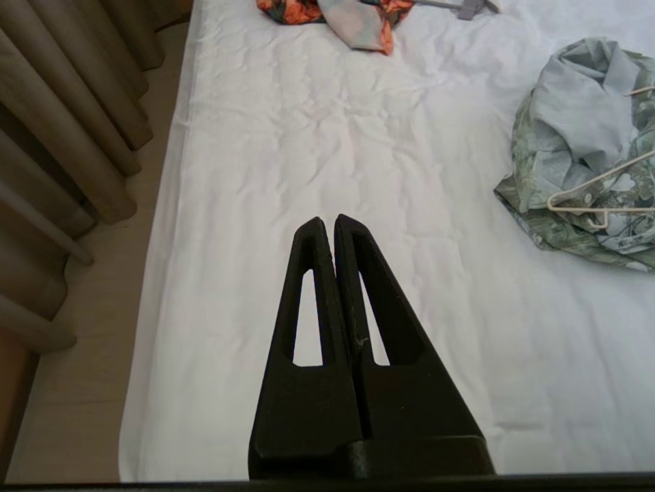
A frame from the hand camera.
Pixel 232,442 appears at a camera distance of 550mm.
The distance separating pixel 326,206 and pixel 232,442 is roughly 375mm.
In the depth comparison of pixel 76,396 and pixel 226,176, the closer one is pixel 226,176.
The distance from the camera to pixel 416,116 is 781mm.
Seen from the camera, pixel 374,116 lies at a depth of 798mm.
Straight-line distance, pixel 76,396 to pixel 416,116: 1264mm.
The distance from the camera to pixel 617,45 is 680mm.
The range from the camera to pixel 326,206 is 718mm.
